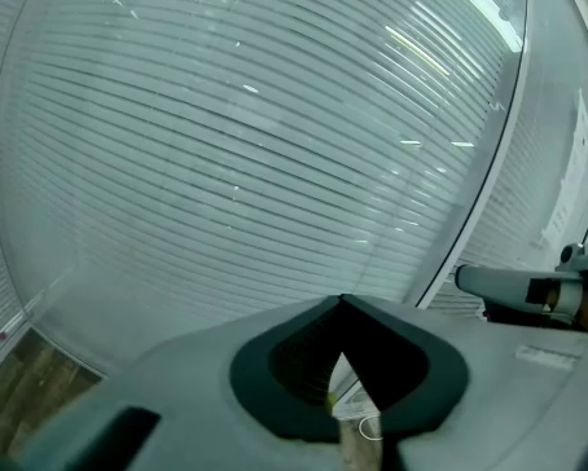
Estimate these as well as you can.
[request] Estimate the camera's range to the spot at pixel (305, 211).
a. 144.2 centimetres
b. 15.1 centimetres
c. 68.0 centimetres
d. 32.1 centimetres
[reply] d
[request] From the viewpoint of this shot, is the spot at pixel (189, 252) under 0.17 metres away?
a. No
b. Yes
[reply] a
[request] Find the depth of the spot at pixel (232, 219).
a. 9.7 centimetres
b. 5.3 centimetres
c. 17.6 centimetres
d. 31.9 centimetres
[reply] d
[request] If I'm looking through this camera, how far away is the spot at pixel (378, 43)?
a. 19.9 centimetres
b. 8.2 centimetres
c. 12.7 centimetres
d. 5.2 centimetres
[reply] a
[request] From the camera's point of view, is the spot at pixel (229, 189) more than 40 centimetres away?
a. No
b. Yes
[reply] a
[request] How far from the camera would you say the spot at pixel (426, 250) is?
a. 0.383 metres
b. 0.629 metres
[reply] a
